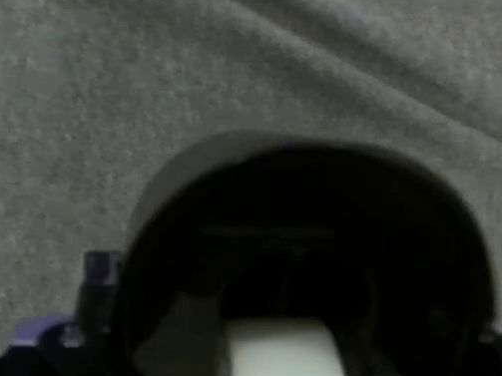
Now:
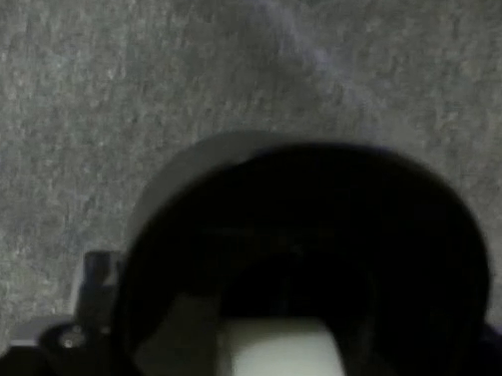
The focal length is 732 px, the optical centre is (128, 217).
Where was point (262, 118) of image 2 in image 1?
out of view
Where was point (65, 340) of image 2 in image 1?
on the gripper
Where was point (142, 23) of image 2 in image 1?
out of view
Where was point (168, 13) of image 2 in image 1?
out of view
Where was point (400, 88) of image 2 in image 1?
out of view
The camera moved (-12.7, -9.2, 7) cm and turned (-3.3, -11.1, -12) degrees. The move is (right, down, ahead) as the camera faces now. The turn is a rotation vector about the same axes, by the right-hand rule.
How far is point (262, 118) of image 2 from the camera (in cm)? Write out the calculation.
Same point in image 1: out of view, so can't triangulate
Estimated depth: about 25.8 cm
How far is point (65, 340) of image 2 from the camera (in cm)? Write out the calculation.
Same point in image 1: it moves with the camera, so can't triangulate
Estimated depth: about 12.1 cm
